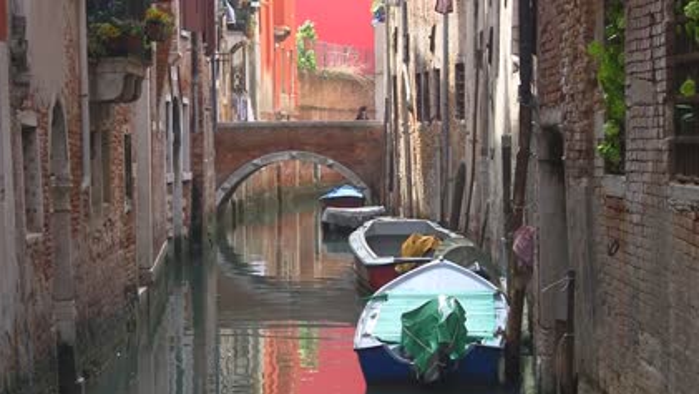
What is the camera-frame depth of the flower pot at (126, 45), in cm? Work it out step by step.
Edge pixels: (107, 47), (145, 47)
Physical span parallel to the image plane ≈ 36.8 cm
Span in pixels = 145 − 107 = 38 px
Focal length ≈ 1470 px
Depth = focal length × physical span ÷ span in pixels = 1470 × 36.8 ÷ 38 = 1423.6 cm
